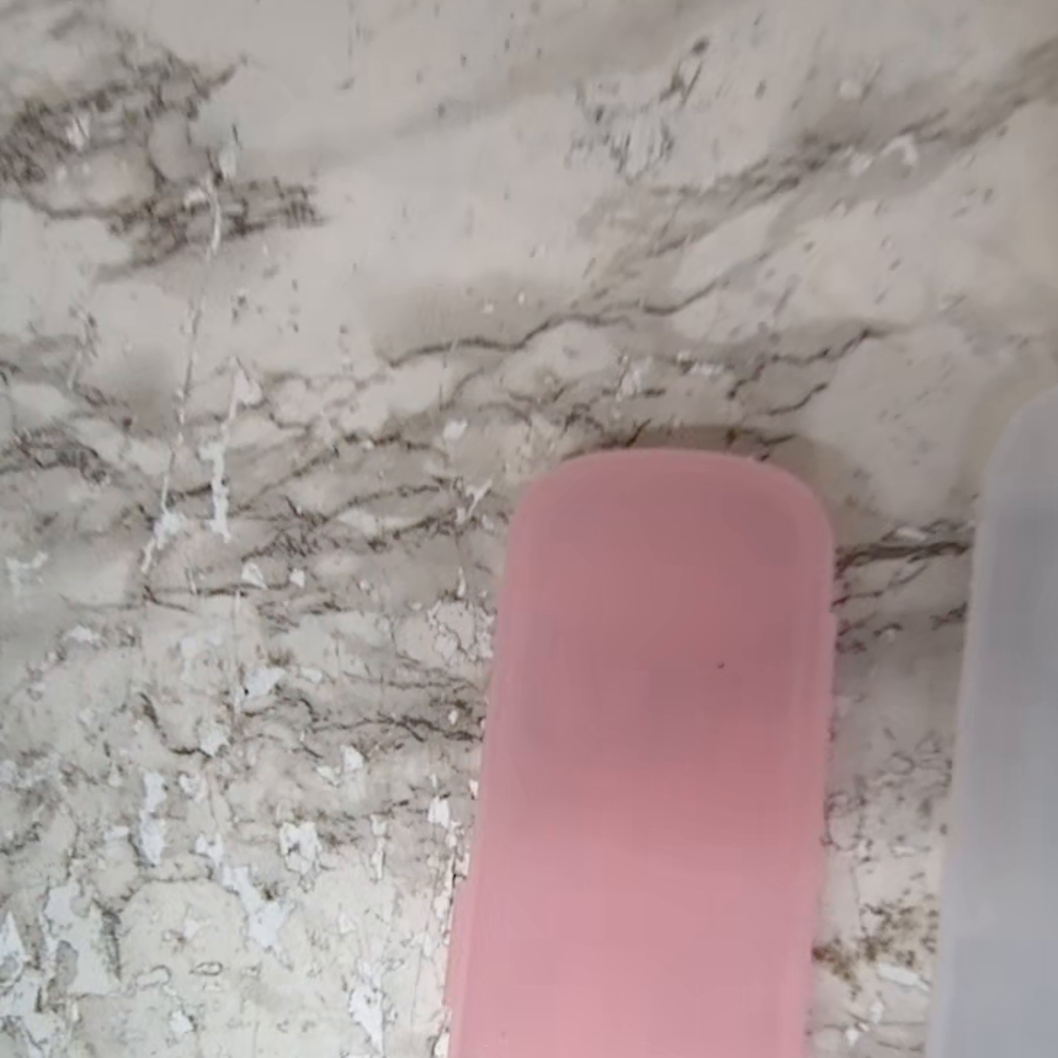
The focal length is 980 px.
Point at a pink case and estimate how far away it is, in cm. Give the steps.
Location: (641, 898)
Opposite edges: (450, 974), (805, 1005)
Size in the image = √((805 − 450)² + (1005 − 974)²) = 356 px
Actual size ≈ 7.7 cm
Distance = focal length × actual size ÷ size in the image = 980 × 7.7 ÷ 356 = 21.2 cm
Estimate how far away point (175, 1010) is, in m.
0.253
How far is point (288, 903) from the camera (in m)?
0.249
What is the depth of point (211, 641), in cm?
26.5
